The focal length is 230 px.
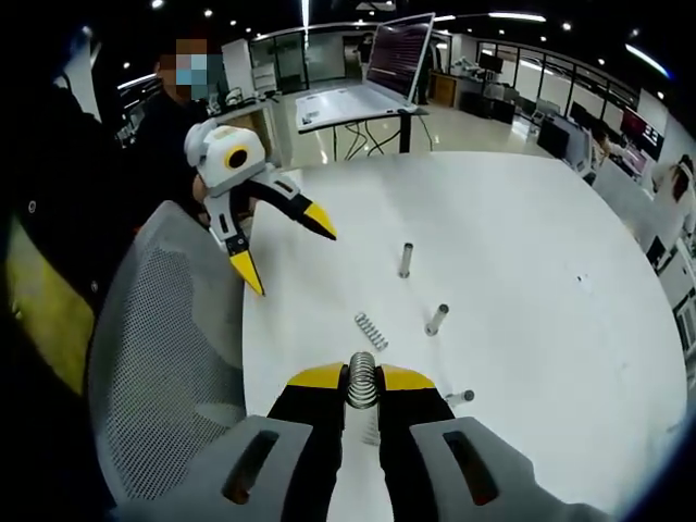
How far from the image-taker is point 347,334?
0.895 ft

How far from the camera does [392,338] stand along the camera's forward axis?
266mm

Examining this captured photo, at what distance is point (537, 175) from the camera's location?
0.523m

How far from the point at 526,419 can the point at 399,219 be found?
1.229 ft

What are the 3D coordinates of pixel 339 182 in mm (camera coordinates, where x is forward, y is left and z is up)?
(485, 37, 184)

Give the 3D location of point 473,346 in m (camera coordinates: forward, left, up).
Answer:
(0.249, -0.146, -0.101)

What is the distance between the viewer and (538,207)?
1.376 feet

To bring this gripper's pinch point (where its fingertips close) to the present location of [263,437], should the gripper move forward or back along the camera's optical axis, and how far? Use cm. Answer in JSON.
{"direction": "back", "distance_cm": 7.5}

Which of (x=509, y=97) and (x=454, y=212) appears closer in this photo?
(x=454, y=212)

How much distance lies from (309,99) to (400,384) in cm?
74.0

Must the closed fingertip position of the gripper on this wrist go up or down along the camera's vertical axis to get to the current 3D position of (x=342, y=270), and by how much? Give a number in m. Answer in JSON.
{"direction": "up", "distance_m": 0.055}

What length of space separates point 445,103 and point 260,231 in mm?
4854

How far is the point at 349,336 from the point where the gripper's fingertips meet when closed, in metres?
0.148

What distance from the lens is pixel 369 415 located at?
0.210m

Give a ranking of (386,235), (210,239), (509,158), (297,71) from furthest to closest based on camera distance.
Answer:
(297,71)
(509,158)
(386,235)
(210,239)

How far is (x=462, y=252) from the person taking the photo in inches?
13.47

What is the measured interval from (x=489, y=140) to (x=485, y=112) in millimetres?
1447

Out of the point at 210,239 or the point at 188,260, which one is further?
the point at 210,239

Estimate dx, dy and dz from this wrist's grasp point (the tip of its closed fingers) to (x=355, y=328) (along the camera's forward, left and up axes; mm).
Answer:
(152, 6, -17)

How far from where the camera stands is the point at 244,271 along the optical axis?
20.7 cm

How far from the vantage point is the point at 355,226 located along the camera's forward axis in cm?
39.0

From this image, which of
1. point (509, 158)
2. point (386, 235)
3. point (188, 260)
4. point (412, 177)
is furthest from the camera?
point (509, 158)

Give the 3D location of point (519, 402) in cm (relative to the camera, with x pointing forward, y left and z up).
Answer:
(19.2, -20.0, -16.9)

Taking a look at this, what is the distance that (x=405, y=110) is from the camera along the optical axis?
1.310 ft

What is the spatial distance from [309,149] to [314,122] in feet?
7.306

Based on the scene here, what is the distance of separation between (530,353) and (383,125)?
3156 mm
